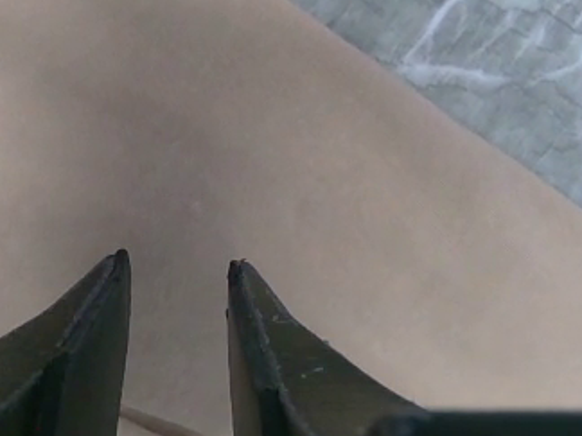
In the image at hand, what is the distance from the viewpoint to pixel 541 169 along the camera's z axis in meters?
0.193

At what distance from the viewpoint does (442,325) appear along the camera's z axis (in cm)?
20.0

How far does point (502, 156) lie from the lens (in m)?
0.187

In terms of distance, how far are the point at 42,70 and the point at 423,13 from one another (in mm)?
86

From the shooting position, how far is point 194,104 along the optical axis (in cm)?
15.1

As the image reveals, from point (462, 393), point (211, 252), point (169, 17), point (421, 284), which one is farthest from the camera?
point (462, 393)

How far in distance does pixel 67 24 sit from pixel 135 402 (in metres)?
0.093

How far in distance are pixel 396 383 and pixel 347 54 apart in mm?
94

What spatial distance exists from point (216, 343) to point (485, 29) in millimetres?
100

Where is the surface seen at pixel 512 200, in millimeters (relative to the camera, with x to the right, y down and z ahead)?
(58, -5, 193)

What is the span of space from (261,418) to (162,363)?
0.344ft

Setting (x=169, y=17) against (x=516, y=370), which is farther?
(x=516, y=370)

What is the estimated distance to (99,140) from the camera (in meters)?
0.146

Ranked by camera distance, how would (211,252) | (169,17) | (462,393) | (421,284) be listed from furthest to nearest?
(462,393) → (421,284) → (211,252) → (169,17)

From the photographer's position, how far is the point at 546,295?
21.0 centimetres

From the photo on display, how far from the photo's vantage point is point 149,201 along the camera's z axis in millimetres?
155

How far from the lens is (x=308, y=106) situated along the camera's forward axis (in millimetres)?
161

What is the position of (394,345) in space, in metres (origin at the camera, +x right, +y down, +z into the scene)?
(0.027, 0.034, 0.197)

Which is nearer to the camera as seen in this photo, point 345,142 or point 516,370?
point 345,142

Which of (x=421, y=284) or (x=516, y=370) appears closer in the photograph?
(x=421, y=284)

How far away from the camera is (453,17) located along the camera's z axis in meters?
0.167

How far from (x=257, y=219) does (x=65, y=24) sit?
0.063m

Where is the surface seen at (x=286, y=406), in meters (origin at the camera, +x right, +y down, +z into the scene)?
(-0.001, 0.020, 0.076)
